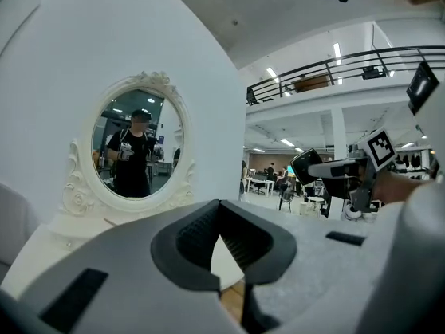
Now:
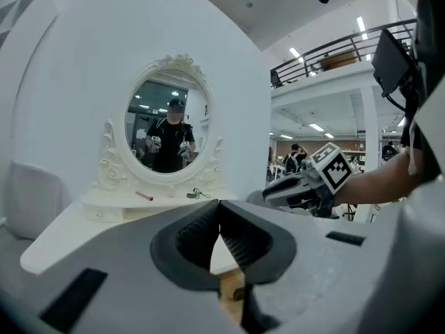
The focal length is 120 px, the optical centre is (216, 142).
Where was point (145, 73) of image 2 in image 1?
[116, 90]
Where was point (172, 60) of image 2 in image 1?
[147, 77]
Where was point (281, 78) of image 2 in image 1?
[257, 96]
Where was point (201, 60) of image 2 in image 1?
[178, 79]
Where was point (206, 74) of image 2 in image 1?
[183, 94]
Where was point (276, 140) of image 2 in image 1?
[249, 153]
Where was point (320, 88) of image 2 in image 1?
[294, 107]
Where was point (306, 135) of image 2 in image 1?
[277, 149]
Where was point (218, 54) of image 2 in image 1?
[196, 74]
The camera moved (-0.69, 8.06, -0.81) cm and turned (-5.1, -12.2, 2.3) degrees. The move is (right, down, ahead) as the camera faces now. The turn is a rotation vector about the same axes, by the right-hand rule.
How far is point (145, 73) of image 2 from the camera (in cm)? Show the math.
Match in image 1: (116, 90)
Lens distortion: too large to triangulate
Depth by eye ≈ 50.6 cm
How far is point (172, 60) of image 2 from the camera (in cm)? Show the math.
Match in image 1: (147, 77)
Lens distortion: too large to triangulate
Depth by eye ≈ 55.4 cm
